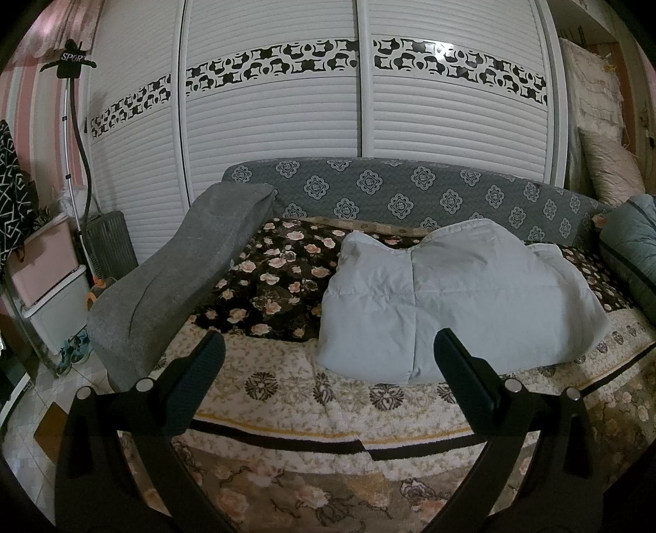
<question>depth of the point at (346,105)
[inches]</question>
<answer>35.2 in.</answer>
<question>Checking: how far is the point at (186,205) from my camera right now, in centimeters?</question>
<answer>116.3 cm.</answer>
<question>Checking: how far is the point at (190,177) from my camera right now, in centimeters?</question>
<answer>110.9 cm.</answer>
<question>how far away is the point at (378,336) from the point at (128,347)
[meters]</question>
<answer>0.374 m.</answer>
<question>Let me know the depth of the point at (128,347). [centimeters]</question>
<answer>28.6 cm.</answer>
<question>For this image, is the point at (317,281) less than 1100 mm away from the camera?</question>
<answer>Yep.</answer>
